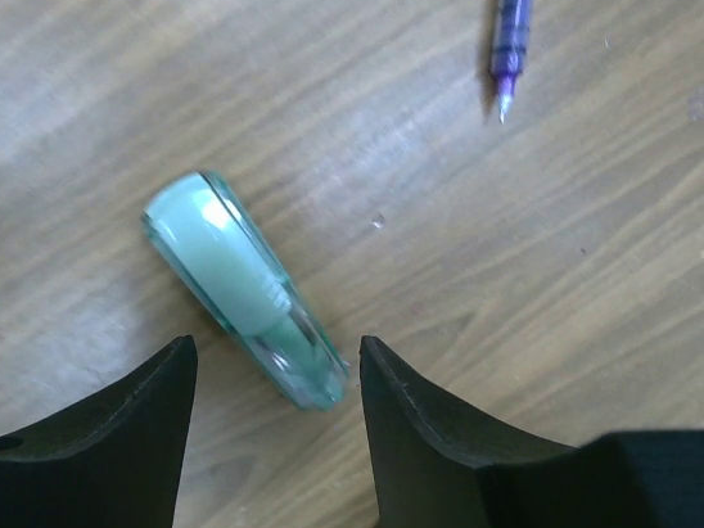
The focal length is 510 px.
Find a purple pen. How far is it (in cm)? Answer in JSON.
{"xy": [511, 35], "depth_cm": 14.4}
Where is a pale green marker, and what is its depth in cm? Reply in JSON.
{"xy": [197, 224], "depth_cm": 13.9}
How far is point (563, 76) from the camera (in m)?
0.158
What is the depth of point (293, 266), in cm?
16.0
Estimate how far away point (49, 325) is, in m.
0.154
